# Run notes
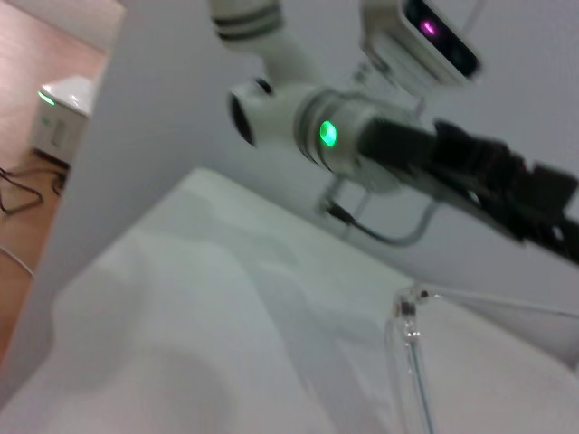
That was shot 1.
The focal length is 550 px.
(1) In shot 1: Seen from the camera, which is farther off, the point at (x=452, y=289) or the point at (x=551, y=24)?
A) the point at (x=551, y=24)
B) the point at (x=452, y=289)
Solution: B)
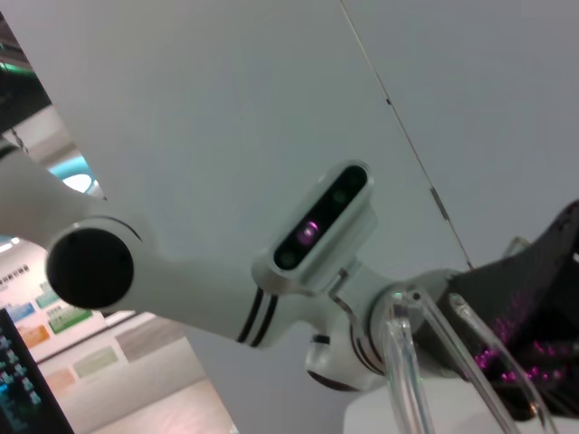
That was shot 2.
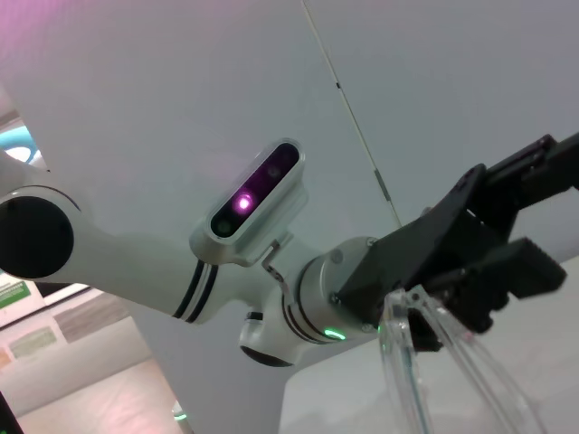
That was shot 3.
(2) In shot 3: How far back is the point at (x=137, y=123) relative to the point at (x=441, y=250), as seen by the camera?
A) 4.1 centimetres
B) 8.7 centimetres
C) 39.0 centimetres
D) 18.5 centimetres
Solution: C)
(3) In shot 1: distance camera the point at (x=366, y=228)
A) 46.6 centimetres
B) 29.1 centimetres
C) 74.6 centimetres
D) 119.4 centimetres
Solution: C)
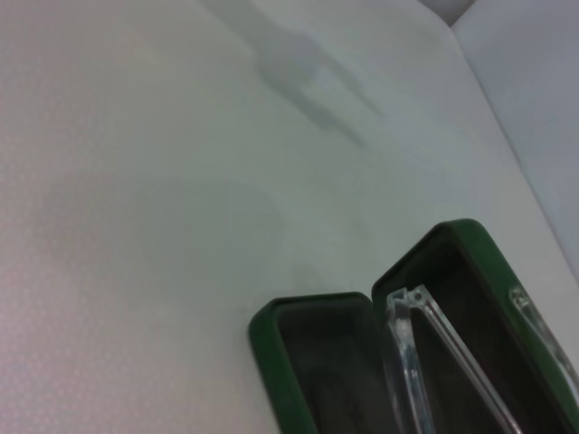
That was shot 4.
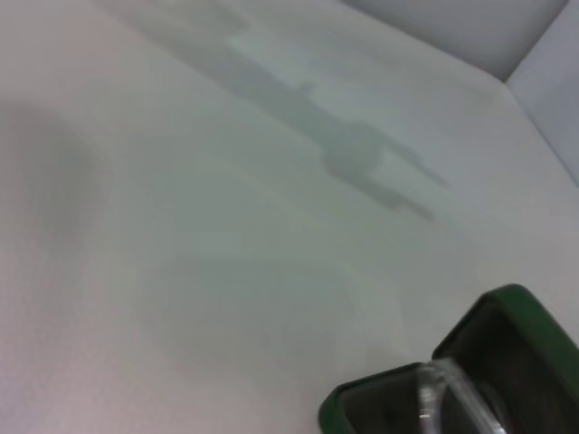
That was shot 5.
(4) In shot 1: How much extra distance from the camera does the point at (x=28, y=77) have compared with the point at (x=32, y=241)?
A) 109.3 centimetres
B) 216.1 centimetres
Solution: A)
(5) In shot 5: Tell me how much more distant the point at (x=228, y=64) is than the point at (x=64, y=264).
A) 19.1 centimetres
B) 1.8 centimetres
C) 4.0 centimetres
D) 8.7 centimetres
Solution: A)
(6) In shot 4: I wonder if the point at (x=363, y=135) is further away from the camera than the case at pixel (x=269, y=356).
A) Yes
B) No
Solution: A)
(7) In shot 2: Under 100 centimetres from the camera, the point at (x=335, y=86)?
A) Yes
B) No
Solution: A)
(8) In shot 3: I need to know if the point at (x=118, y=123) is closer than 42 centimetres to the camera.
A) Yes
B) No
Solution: B)
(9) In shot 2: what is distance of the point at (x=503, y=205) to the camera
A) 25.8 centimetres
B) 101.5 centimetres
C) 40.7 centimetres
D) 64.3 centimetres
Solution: D)
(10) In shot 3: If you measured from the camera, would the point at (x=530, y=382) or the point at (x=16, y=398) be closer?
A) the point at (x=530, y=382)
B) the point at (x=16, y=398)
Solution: A)
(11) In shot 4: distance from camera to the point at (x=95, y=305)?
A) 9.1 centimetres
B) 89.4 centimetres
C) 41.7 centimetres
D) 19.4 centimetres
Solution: D)
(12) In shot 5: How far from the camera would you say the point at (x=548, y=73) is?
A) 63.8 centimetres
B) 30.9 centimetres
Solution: A)
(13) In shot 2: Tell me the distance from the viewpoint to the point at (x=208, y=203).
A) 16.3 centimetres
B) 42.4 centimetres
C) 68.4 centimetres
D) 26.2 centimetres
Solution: C)
